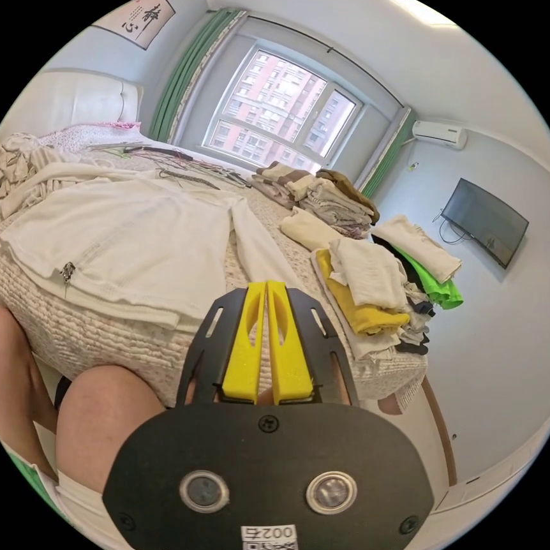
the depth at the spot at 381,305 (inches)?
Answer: 14.7 in
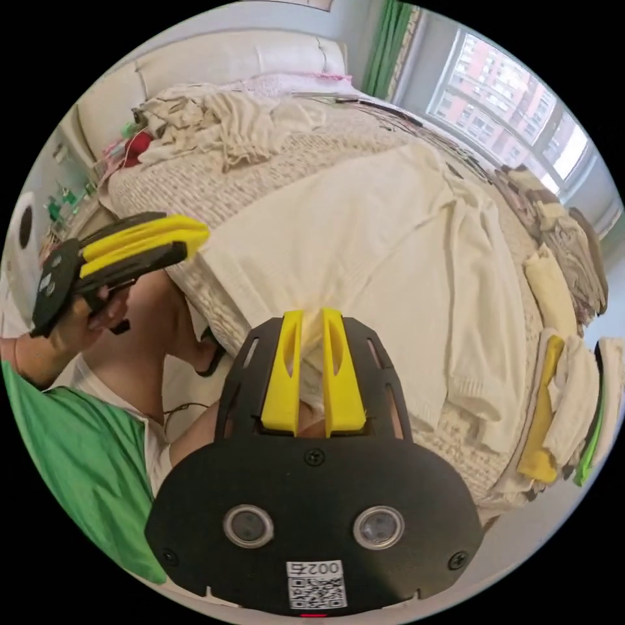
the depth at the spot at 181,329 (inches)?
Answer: 14.3 in
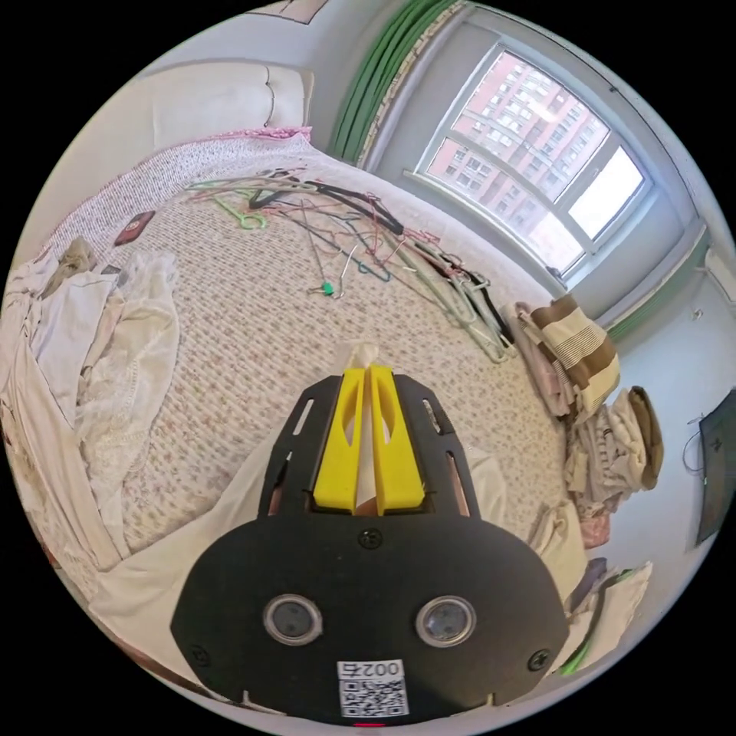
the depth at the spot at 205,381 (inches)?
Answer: 10.5 in
